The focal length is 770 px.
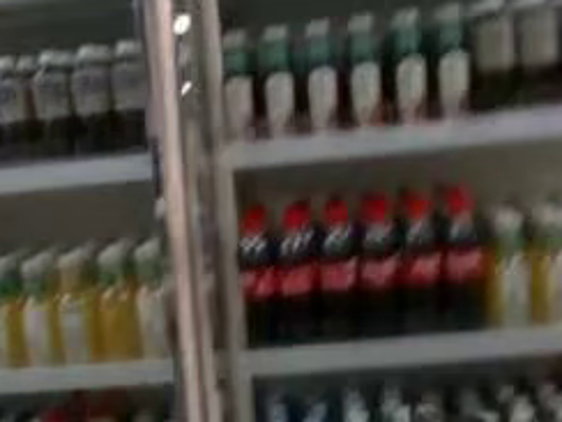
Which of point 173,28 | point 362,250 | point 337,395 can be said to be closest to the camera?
point 173,28

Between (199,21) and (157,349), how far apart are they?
0.568 m

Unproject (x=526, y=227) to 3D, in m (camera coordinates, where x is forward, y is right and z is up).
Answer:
(1.321, 0.415, -0.030)

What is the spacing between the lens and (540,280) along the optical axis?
1.284 metres

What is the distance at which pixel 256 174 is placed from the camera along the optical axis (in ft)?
5.231

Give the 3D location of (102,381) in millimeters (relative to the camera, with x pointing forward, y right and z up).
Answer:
(1306, -313, -298)

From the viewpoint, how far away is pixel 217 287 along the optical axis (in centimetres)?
132.5

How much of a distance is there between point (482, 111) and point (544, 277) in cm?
29.8

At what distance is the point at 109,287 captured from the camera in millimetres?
1346

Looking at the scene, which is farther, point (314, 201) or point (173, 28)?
point (314, 201)

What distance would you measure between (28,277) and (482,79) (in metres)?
0.860

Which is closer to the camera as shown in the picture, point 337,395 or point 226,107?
point 226,107

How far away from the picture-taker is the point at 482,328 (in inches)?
51.68

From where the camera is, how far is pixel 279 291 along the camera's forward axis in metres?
1.318

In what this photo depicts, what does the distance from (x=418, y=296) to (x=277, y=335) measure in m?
0.252

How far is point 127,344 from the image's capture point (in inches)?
52.71

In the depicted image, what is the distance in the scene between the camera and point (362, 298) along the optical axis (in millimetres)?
1319

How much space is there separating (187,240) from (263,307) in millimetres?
211

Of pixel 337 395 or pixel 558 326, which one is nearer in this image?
pixel 558 326

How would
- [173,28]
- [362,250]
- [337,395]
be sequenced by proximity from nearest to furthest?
[173,28] < [362,250] < [337,395]

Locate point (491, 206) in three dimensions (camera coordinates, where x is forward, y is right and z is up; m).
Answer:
(1.453, 0.392, 0.006)

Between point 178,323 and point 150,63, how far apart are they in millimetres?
408

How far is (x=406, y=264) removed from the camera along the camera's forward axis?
1.301 metres
